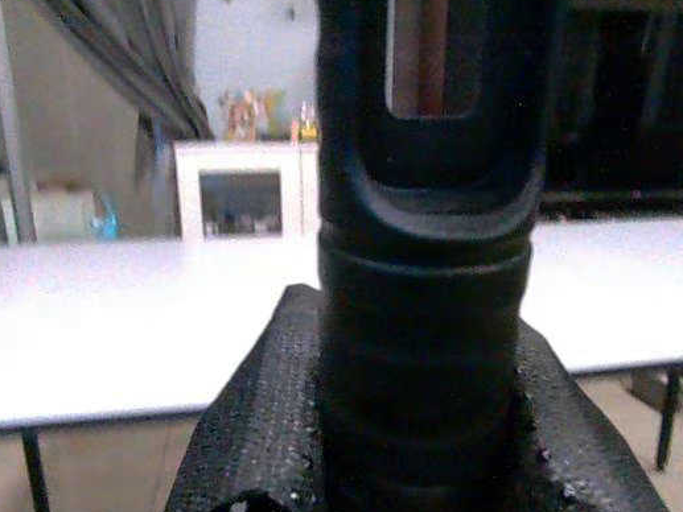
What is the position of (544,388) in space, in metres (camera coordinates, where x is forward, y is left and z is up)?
(0.067, -0.026, -0.017)

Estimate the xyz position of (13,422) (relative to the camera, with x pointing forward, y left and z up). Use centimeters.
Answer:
(45.0, 27.3, -14.0)

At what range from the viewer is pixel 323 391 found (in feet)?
0.22

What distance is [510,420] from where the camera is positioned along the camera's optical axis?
66 millimetres

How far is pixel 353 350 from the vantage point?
0.06 meters

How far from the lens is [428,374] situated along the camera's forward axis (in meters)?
0.06

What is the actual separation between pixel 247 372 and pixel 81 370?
530 mm

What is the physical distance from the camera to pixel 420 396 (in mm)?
60

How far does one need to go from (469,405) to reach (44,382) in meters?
0.55

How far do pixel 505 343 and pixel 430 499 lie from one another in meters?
0.02

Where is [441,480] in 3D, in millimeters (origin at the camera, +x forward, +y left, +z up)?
(63, -12, -27)

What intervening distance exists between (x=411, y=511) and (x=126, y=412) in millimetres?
455

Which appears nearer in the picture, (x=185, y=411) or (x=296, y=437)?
(x=296, y=437)

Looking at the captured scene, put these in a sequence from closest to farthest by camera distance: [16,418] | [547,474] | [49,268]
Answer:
[547,474], [16,418], [49,268]

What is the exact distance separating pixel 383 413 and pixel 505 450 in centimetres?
1.7

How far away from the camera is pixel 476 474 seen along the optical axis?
0.212 feet

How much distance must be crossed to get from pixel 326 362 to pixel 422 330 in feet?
0.04

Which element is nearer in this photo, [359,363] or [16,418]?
[359,363]

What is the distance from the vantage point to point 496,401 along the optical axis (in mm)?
63

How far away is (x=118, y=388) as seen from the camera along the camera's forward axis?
1.635 feet

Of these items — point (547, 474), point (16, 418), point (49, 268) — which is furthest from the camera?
point (49, 268)

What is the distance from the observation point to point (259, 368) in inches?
2.71

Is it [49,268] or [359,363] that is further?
[49,268]
